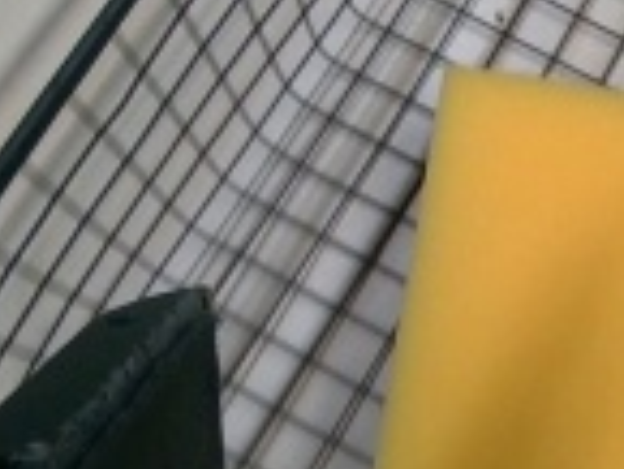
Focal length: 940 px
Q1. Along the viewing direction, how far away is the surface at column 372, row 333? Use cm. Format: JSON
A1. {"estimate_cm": 20.7}

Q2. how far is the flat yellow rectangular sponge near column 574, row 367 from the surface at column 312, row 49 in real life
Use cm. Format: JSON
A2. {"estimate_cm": 10.4}

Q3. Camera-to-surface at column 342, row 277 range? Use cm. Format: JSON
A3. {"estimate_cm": 21.3}

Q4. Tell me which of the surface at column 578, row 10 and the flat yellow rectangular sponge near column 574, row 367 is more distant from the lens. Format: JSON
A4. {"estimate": "surface at column 578, row 10"}

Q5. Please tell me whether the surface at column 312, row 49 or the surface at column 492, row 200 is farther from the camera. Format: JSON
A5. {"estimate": "surface at column 312, row 49"}

